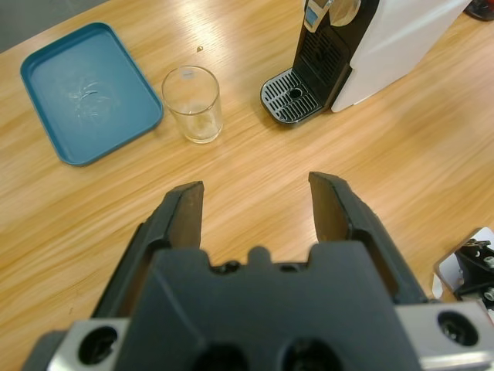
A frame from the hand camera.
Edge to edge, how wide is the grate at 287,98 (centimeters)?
7.1 centimeters, roughly.
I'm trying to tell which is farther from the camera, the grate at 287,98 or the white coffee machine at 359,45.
The grate, it's more distant.
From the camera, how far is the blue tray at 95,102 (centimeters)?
Roughly 36.8 centimeters from the viewpoint.
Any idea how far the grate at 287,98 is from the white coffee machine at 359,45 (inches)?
5.1 inches
